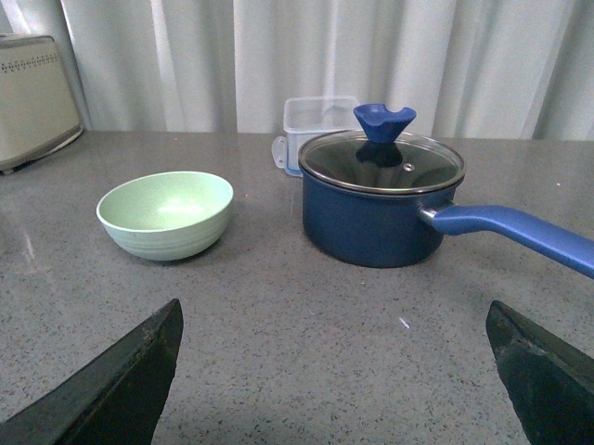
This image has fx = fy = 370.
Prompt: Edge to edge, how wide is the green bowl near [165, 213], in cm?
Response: 12.4 cm, roughly.

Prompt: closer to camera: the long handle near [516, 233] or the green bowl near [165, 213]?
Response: That would be the long handle.

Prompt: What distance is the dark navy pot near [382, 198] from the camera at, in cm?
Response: Estimated at 32.0 cm.

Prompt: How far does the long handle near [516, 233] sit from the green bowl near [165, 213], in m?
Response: I'd say 0.356 m.

